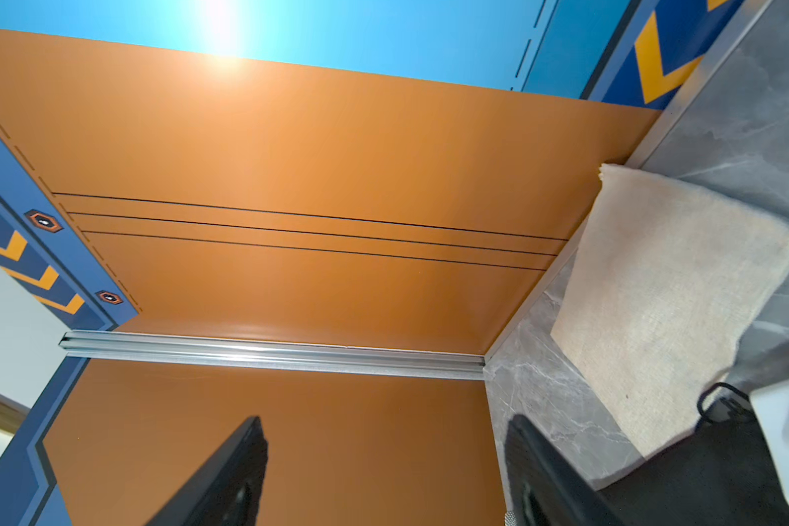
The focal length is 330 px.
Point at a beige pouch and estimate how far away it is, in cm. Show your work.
Pixel: (684, 259)
Endpoints: (593, 205), (745, 329)
Size in the image = sqrt((745 - 593)**2 + (329 - 205)**2) = 196 px
True size ~ 19.7 cm
Depth = focal length * true size / size in the image = 330 * 19.7 / 196 = 33.2 cm
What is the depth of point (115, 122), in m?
0.389
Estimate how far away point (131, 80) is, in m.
0.356
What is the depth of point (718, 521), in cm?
25.5
